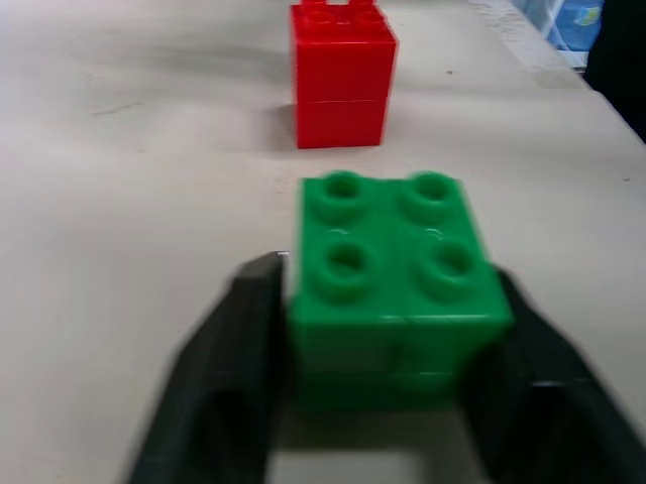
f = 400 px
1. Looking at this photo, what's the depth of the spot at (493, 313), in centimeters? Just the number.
6.4
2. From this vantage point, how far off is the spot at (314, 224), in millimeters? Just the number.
72
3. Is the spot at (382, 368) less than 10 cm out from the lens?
Yep.
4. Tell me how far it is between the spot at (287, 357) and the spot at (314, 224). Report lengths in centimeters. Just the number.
3.2
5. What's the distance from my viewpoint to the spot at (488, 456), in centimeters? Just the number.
7.1
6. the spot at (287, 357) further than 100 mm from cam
Nope.
